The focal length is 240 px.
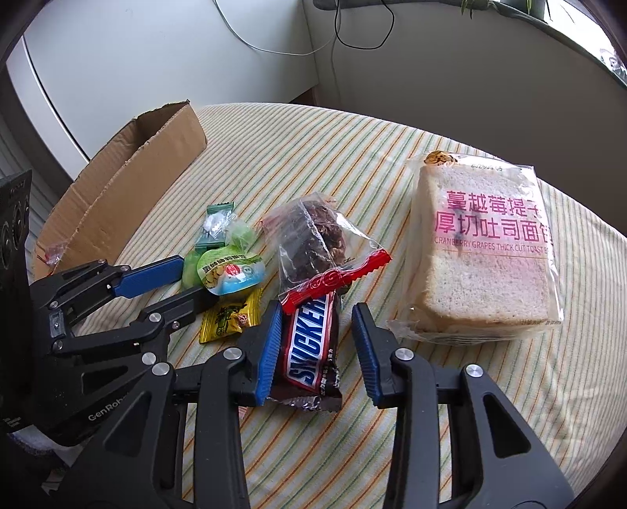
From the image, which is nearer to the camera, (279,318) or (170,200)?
(279,318)

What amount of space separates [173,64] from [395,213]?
42.7cm

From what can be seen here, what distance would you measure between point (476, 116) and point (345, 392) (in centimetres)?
59.7

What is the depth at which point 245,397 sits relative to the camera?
0.062 metres

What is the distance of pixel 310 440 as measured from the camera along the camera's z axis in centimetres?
9.0

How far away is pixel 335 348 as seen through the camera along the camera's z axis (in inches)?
4.23

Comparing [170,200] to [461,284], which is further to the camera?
[170,200]

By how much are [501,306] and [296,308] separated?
0.096 metres

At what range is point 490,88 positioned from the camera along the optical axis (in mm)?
328

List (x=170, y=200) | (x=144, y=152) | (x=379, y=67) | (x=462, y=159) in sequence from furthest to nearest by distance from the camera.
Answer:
(x=379, y=67) > (x=170, y=200) > (x=144, y=152) > (x=462, y=159)

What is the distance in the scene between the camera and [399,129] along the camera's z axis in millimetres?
206

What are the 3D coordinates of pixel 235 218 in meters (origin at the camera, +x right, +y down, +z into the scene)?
(-0.057, -0.021, 0.166)

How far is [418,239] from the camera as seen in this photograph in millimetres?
123

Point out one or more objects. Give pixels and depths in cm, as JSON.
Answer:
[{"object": "dark cake", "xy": [314, 239], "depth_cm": 11.9}]

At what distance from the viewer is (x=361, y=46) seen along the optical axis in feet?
1.394

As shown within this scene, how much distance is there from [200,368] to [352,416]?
0.243 ft

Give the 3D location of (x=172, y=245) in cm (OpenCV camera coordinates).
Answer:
(-11.6, -0.2, 17.3)

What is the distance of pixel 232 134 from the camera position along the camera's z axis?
25.1cm
